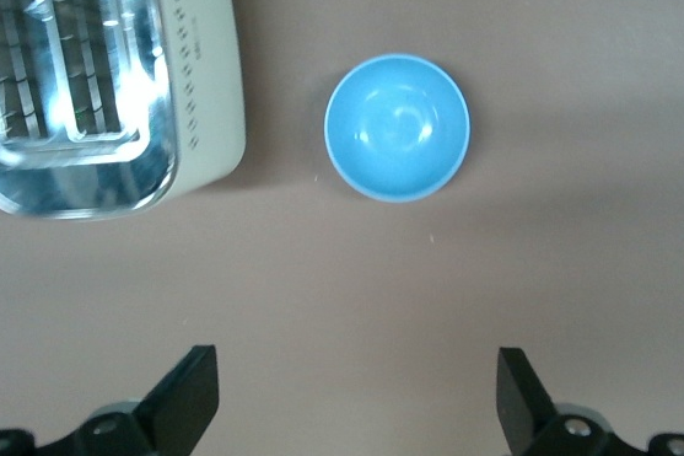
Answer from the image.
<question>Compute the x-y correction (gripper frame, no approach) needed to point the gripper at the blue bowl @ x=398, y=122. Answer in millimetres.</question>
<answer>Right 21 mm, up 108 mm.</answer>
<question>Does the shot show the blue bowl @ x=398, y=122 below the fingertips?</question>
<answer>No.</answer>
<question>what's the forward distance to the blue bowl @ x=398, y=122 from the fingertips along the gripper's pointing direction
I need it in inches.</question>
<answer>12.6 in.</answer>
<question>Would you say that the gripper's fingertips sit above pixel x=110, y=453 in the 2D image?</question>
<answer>Yes.</answer>
